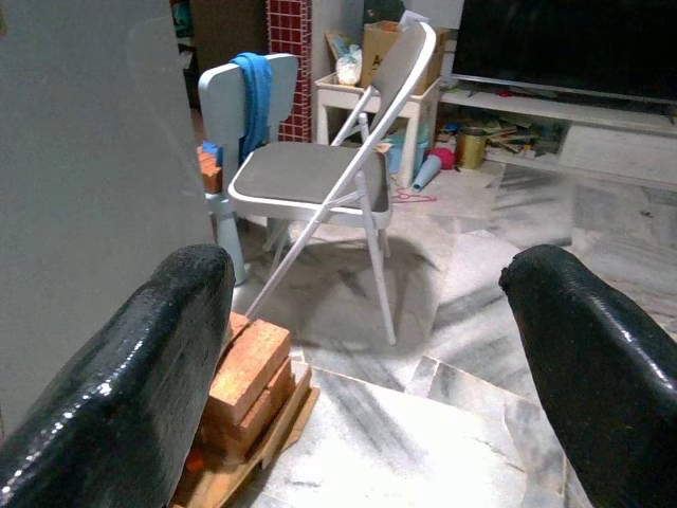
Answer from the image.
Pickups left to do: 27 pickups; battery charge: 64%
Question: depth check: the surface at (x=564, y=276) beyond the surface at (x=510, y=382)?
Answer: Nope

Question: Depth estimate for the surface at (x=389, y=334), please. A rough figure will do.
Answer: Roughly 1113 millimeters

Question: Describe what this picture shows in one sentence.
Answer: Two black gripper fingers reach into a cluttered room with a grey folding chair, a stack of reddish-orange blocks and a large dark screen in the background.

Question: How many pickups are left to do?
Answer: There are 27 pickups left to do.

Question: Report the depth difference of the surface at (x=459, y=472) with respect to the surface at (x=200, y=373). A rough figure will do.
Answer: Roughly 782 millimeters

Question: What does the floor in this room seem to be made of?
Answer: The floor seems to be made of grey and white marble or marble-look tiles.

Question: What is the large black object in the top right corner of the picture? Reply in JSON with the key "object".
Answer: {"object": "flat-screen television"}

